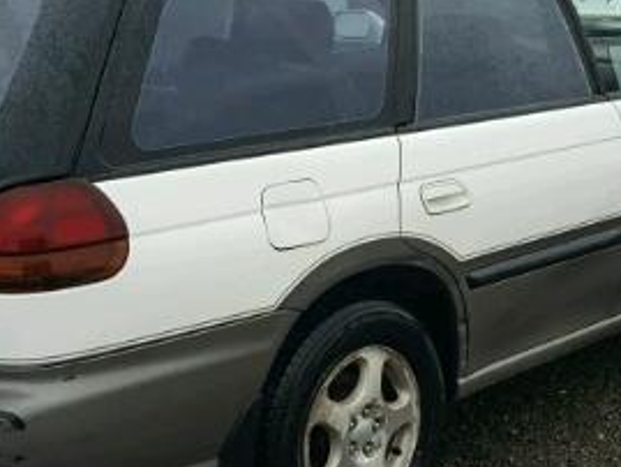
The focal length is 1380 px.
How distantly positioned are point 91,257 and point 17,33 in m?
0.57

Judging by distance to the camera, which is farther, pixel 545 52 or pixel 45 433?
pixel 545 52

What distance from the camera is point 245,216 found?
324 centimetres

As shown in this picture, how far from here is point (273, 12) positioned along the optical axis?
352cm

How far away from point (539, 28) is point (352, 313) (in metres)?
1.23

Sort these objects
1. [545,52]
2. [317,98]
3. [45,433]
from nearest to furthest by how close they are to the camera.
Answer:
[45,433], [317,98], [545,52]

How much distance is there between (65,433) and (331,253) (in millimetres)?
824

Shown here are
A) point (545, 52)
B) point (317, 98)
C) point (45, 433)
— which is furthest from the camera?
point (545, 52)

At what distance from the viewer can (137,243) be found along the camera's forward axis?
3041 mm

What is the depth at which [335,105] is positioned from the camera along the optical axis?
3.57 meters

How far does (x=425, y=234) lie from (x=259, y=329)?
0.61 meters

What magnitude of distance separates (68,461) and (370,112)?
1.24 m

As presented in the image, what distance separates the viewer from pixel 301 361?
342 cm

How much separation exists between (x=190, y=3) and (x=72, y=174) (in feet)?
1.86

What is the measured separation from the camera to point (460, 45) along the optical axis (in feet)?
13.0

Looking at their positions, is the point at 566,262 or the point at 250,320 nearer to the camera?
the point at 250,320

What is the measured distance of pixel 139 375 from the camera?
307 cm

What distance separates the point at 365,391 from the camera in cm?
367

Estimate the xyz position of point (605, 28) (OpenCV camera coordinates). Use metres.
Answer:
(0.96, -0.66, 4.50)

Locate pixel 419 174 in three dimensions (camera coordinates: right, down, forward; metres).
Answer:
(0.29, -0.16, 3.66)

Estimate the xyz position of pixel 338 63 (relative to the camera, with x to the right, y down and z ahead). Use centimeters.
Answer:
(7, -45, 363)

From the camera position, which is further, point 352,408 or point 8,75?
point 352,408

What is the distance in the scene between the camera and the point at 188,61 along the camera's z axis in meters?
3.29
